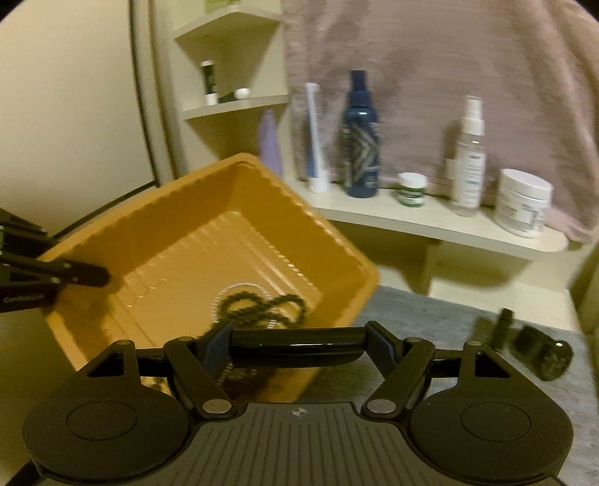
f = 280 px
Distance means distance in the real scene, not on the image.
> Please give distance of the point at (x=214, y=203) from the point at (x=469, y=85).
Around 0.329 metres.
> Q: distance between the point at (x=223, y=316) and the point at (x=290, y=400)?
It's about 0.116 metres.
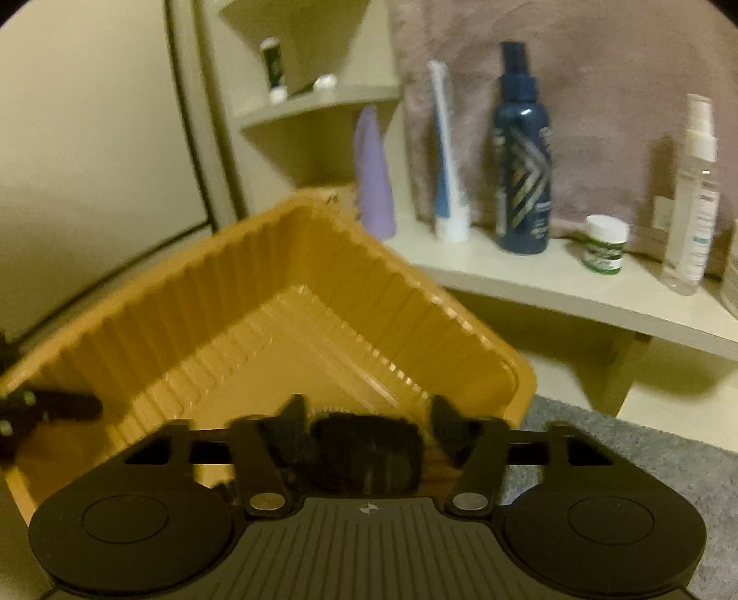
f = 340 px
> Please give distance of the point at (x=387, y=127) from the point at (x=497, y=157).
Around 0.125 metres.
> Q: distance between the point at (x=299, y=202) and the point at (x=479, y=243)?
It's about 0.139 metres.
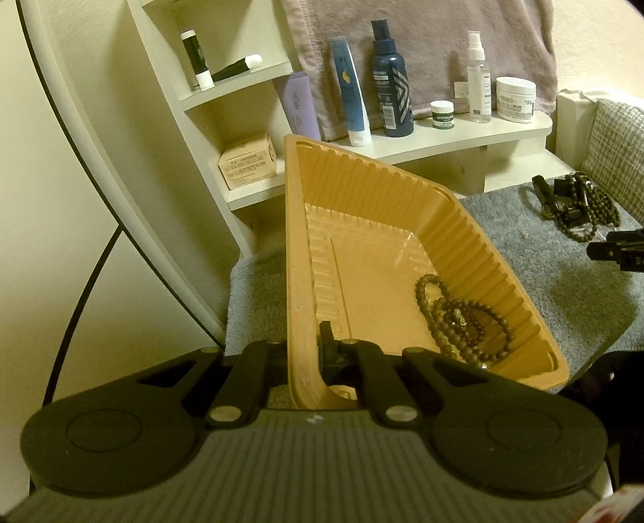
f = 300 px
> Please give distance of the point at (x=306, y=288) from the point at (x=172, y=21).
Around 0.351 metres.
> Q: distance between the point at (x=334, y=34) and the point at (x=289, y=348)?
It's about 0.353 metres.
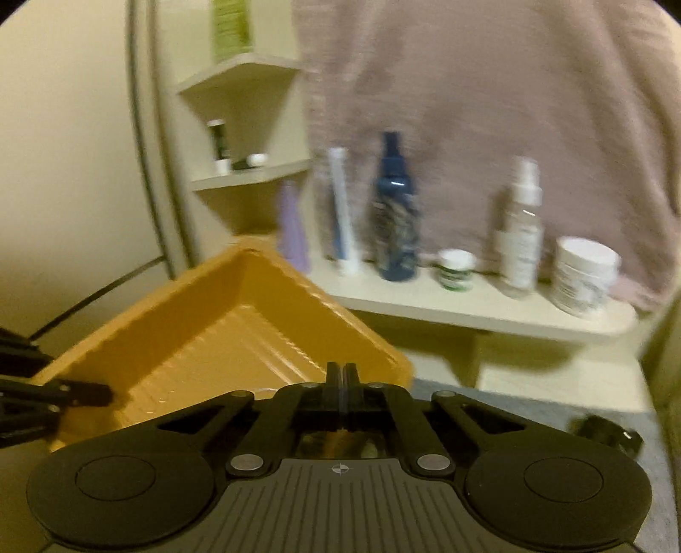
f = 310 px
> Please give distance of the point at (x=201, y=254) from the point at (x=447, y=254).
Around 0.300 metres.
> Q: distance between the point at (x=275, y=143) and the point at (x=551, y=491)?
It's about 0.426 metres.
